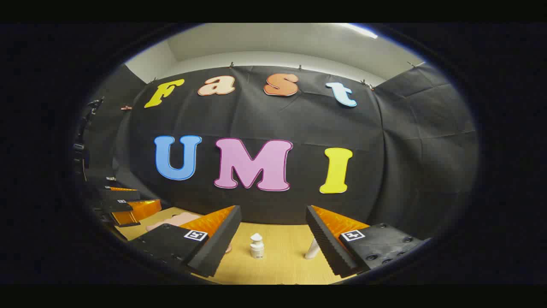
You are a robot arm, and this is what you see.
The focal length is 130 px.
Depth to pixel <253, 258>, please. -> 14.7 inches
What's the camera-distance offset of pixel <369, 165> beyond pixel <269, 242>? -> 3.9 inches
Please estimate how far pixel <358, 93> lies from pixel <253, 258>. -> 48.0 inches
